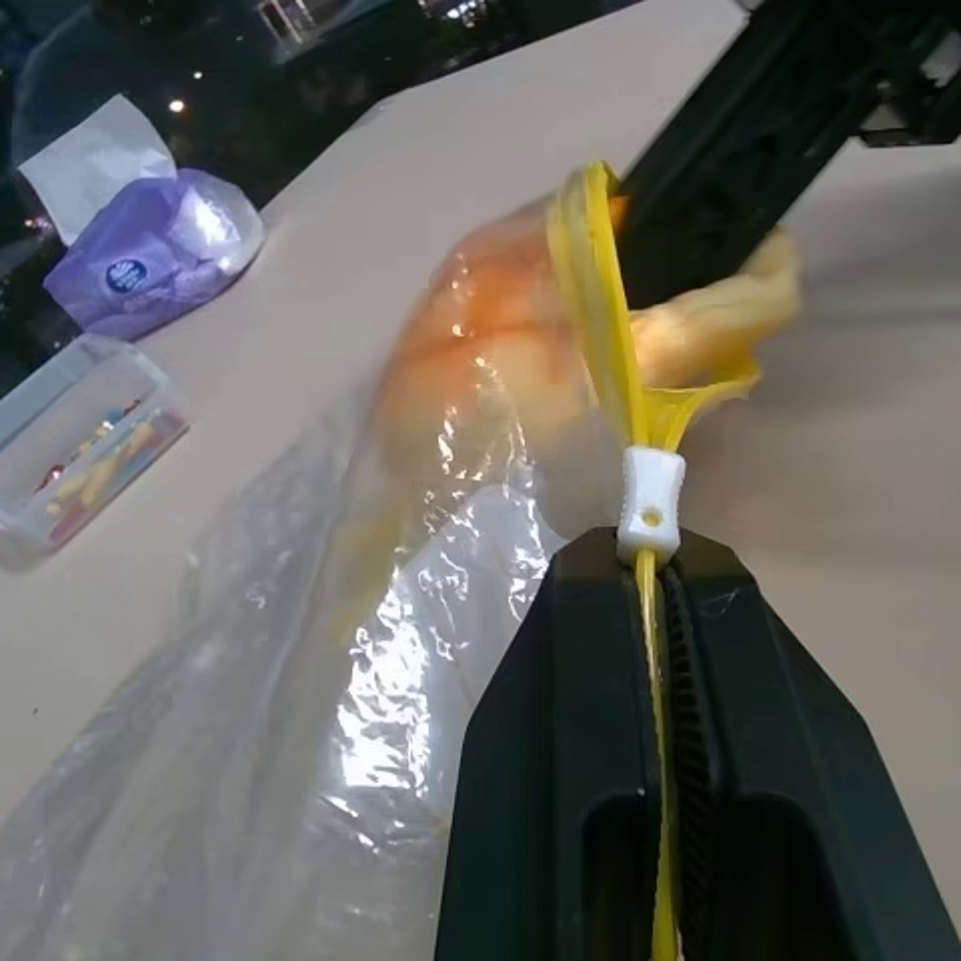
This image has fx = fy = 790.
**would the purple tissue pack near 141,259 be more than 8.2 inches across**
no

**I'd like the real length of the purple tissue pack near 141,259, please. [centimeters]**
That's around 13.5 centimeters.

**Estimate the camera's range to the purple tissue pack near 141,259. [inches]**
The purple tissue pack near 141,259 sits about 19.3 inches away.

